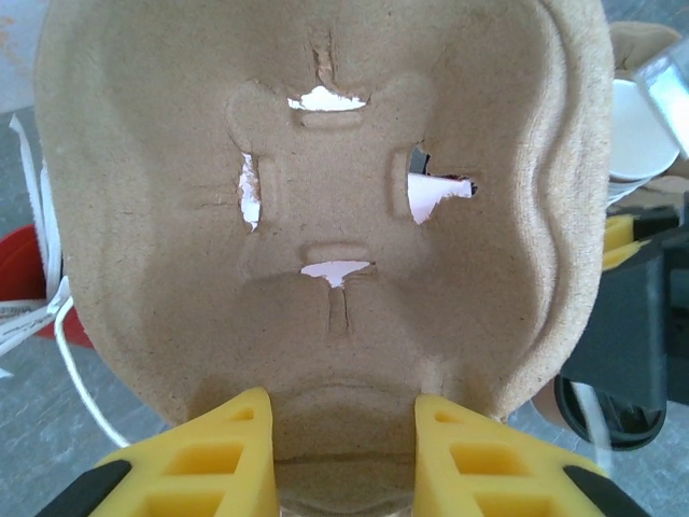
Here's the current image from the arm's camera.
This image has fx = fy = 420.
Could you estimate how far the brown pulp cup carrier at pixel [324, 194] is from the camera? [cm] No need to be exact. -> 11 cm
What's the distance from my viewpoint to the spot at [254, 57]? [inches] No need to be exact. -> 4 in
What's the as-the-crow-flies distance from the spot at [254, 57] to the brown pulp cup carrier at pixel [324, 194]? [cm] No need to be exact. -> 4 cm
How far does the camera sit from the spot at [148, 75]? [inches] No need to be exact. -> 3 in
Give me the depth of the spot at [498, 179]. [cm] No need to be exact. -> 8 cm
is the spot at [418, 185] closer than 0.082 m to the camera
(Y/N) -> N
